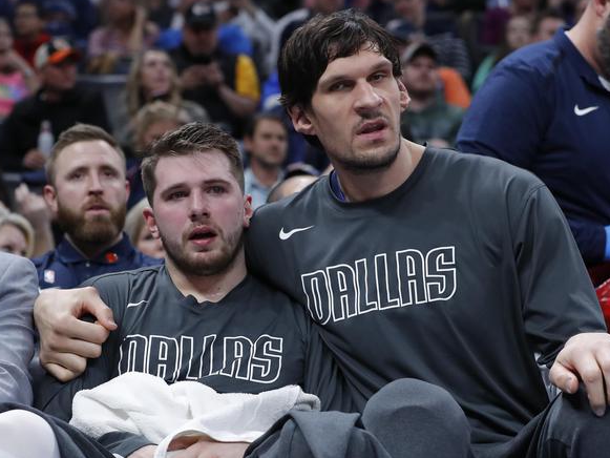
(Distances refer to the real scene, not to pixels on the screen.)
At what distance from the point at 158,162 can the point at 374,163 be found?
692 millimetres

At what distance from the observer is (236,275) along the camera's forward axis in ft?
18.7

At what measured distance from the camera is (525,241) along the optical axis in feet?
16.6

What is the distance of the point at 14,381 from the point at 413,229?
3.25ft

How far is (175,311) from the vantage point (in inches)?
219

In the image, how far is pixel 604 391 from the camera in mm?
4219

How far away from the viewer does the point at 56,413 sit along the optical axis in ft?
17.3

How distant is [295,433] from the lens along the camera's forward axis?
13.7 ft

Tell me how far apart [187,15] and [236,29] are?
1149 millimetres

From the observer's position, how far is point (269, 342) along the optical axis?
17.8 ft

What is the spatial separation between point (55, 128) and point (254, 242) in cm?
739

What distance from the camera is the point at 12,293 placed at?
566cm

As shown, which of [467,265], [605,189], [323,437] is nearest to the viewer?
[323,437]

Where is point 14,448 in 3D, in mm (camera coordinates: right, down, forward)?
(-547, 412, 4281)

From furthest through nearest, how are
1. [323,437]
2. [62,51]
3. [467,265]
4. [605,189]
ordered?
[62,51], [605,189], [467,265], [323,437]

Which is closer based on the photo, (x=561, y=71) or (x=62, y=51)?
(x=561, y=71)

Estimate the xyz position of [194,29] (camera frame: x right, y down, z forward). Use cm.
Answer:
(-69, -124, 1417)

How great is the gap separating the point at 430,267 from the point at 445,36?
453 inches

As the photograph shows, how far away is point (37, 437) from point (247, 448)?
550 millimetres

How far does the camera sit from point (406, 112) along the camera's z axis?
42.6ft

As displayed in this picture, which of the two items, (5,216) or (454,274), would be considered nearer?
(454,274)

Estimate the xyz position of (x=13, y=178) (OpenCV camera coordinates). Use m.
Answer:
(-1.58, -0.27, 12.28)

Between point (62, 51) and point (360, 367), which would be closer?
point (360, 367)
